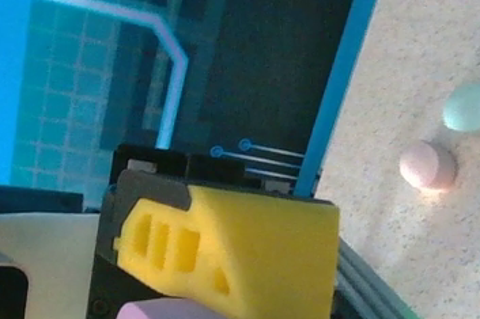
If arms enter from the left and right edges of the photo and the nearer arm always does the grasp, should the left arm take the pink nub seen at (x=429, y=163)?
no
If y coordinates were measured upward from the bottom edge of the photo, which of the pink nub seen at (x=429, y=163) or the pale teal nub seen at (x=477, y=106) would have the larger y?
the pale teal nub
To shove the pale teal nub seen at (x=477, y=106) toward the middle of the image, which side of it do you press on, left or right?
right
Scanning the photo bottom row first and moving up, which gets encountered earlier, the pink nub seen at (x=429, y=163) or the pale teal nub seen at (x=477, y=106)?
the pink nub
